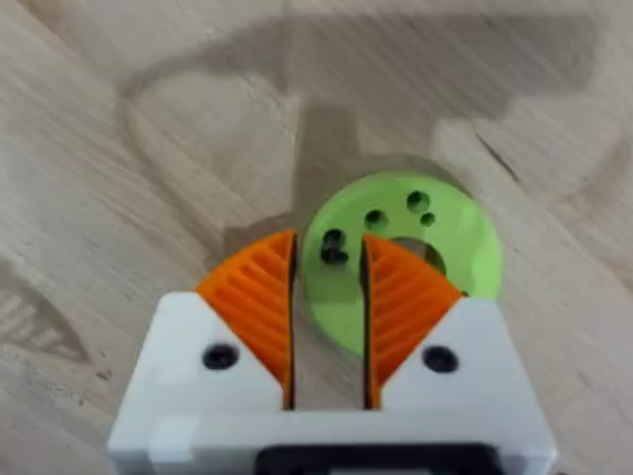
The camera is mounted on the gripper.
<question>depth of the point at column 429, row 94
In millimeters, please. Leave out the unit.</question>
<answer>209</answer>
<question>depth of the point at column 417, row 228
In millimeters, please. Leave out the unit.</question>
<answer>206</answer>
<question>depth of the point at column 79, row 170
In millimeters, please. Leave out the unit.</question>
<answer>216</answer>
<question>depth of the point at column 27, row 194
In millimeters, please. Leave out the unit.</question>
<answer>219</answer>
<question>depth of the point at column 574, row 137
In millimeters, please. Leave out the unit.</question>
<answer>216</answer>
<question>depth of the point at column 37, row 42
In millimeters, please. Leave out the unit.</question>
<answer>199</answer>
